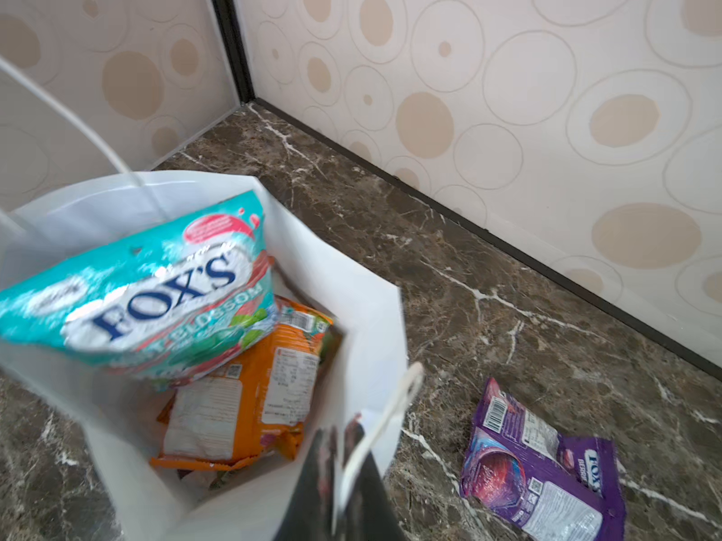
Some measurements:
What's the distance between the orange packet at (253, 398) and the purple packet at (538, 474)?
Answer: About 12.7 inches, straight-line.
Please compute the straight-line distance between the point at (663, 319) and the point at (24, 110).
Answer: I get 39.2 inches.
How far does the point at (657, 36) sit from the point at (627, 387)?
Answer: Around 15.2 inches, point to point.
